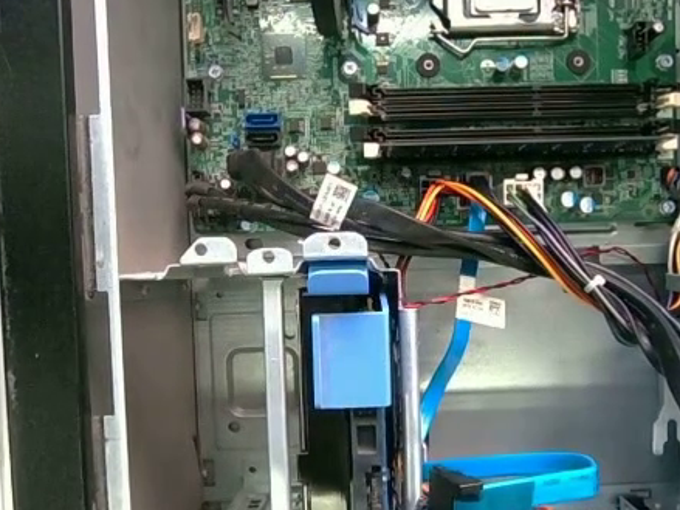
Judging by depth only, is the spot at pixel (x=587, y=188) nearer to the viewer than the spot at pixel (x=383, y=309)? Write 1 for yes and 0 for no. 0
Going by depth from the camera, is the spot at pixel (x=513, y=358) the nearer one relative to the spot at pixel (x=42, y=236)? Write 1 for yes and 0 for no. 0
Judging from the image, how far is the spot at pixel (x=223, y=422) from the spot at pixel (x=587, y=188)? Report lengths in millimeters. 219
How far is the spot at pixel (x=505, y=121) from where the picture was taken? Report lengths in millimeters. 300
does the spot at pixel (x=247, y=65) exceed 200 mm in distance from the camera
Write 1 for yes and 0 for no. 1
